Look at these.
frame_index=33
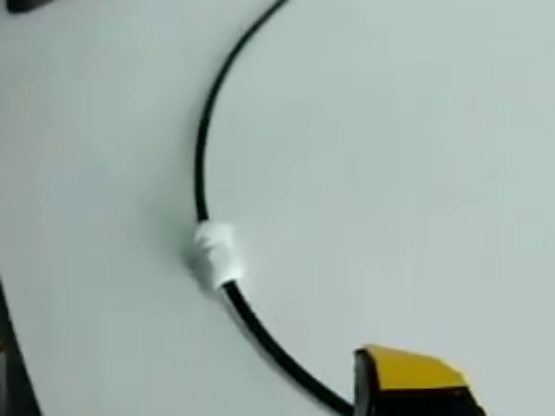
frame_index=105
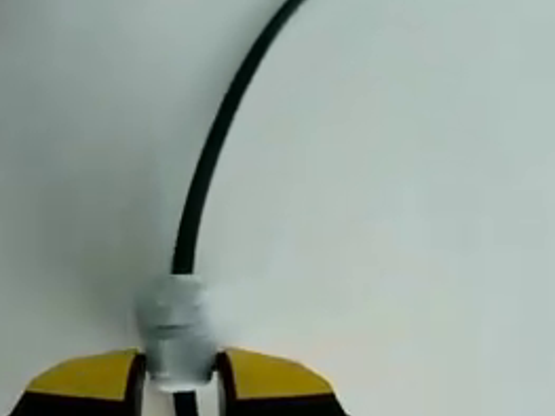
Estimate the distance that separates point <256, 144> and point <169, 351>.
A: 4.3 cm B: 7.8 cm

B

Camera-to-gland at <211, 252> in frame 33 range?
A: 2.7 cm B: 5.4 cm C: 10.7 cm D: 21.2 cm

D

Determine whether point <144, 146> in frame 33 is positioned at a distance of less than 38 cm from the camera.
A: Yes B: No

A

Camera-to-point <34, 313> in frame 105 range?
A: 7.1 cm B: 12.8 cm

B

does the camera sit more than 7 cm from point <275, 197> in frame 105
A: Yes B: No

A

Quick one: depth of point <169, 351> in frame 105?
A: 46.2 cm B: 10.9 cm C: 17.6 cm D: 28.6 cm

B

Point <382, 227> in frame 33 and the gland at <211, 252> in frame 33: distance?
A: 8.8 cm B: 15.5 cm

A

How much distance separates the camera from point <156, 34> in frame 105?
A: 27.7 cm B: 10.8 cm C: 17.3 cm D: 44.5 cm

C

